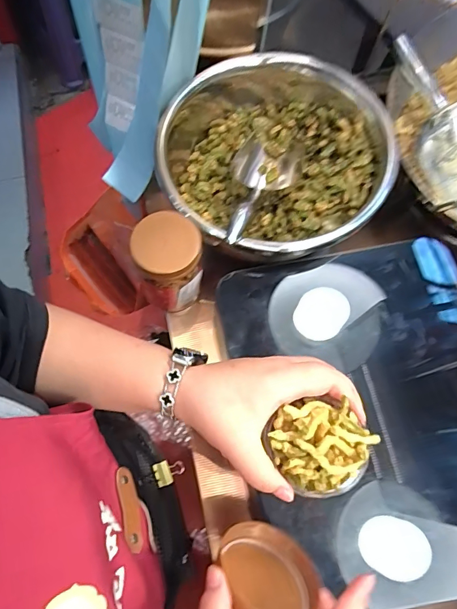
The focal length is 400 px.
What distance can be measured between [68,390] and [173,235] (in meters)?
0.198

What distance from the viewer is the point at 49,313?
0.341 meters

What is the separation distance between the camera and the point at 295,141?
58.6 cm

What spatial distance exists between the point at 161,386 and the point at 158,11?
1.233 feet

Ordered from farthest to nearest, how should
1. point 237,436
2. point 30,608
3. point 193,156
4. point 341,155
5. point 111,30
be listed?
point 193,156, point 341,155, point 111,30, point 237,436, point 30,608

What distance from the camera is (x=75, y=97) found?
182.4 cm

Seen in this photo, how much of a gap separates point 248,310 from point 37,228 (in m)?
1.349

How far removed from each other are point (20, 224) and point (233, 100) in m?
1.282

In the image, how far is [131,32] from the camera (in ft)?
1.479

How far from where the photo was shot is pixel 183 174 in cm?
58.7

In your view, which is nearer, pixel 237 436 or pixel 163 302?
pixel 237 436

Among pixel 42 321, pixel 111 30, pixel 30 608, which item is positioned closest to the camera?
pixel 30 608

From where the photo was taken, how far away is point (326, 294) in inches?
36.79

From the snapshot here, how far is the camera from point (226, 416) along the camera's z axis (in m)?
0.292

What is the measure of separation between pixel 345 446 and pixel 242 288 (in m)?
0.225

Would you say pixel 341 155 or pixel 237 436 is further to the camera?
pixel 341 155

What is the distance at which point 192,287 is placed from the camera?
0.496 metres

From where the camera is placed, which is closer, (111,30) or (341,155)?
(111,30)

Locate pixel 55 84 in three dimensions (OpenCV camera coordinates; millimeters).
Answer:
(-813, -1007, 1826)

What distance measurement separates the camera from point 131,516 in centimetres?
32.0

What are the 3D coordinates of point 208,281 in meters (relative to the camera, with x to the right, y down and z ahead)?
(-0.041, -0.036, 0.692)

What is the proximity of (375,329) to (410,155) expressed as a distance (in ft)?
0.942

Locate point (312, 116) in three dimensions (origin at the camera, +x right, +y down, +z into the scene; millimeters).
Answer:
(106, -248, 575)
